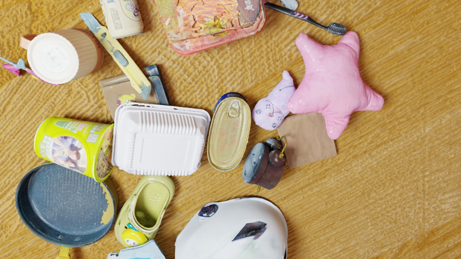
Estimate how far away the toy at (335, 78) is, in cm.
58.1
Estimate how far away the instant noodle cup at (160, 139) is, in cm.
60.3
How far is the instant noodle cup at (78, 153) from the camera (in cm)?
60.7
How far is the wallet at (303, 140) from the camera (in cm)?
65.4
